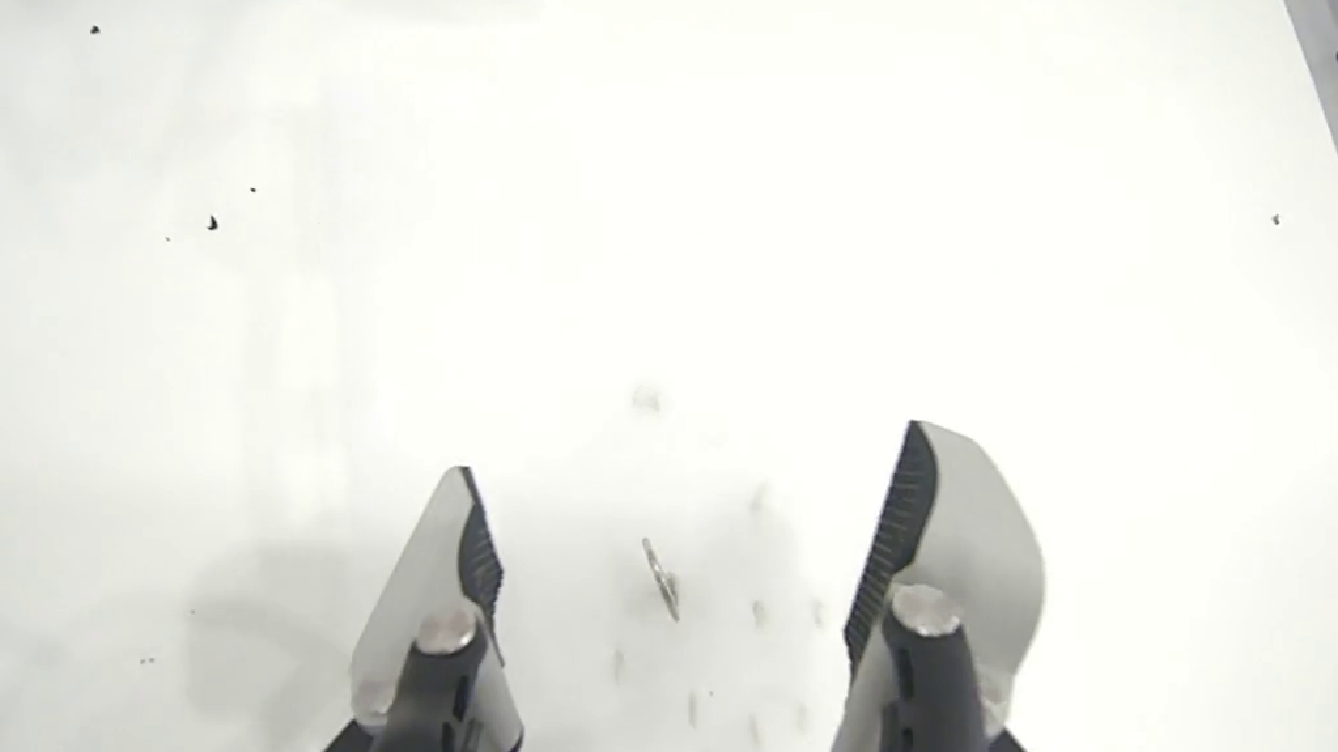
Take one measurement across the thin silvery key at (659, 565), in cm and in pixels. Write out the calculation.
True span ≈ 2.1 cm
Opposite edges: (647, 538), (680, 614)
Span in the image = √((680 − 647)² + (614 − 538)²) = 83 px
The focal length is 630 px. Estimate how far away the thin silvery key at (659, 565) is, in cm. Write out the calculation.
Distance = focal length × true span / span in the image = 630 × 2.1 / 83 = 15.9 cm
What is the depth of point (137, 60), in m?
0.153
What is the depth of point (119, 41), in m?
0.153
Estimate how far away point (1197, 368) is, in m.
0.205
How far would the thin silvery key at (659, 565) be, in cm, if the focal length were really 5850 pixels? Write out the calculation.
Distance = focal length × true span / span in the image = 5850 × 2.1 / 83 = 148.0 cm
